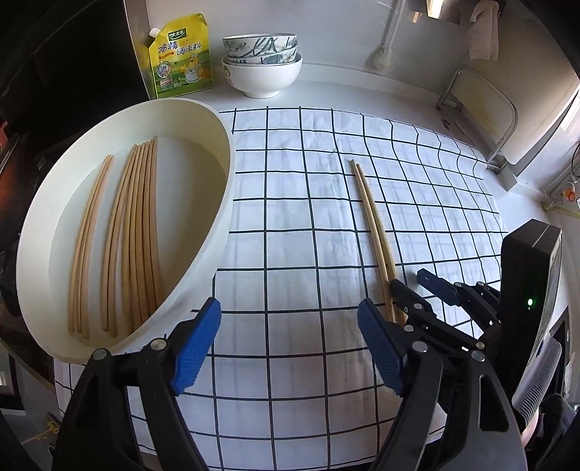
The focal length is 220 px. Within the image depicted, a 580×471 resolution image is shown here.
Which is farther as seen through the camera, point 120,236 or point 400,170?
point 400,170

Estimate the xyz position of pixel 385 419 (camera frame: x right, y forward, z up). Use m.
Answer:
(0.089, 0.143, -0.163)

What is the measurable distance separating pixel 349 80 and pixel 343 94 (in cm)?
6.2

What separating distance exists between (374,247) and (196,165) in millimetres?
210

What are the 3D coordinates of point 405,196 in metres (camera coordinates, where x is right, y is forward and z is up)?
(0.147, 0.252, 0.059)

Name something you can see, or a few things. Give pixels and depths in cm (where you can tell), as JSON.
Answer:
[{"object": "white bench", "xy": [362, 87], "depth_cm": 38.6}, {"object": "large round white basin", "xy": [221, 203], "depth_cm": 13.2}, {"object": "dark grid", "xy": [307, 217], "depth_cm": 22.4}, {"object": "yellow-green seasoning pouch", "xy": [179, 58]}]

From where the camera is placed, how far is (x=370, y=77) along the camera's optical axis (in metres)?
0.361

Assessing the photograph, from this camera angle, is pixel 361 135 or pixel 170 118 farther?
pixel 361 135

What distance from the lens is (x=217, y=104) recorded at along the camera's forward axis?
320 mm

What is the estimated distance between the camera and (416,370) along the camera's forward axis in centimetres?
5.8

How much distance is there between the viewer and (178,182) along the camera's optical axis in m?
0.207

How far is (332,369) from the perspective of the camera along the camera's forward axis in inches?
6.48

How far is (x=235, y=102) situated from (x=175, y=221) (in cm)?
26.3

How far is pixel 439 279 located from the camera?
0.574 ft

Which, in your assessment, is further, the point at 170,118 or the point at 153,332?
the point at 170,118

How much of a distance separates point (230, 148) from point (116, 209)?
15.0cm

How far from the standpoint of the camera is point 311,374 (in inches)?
6.37

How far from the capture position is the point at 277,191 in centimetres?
23.7
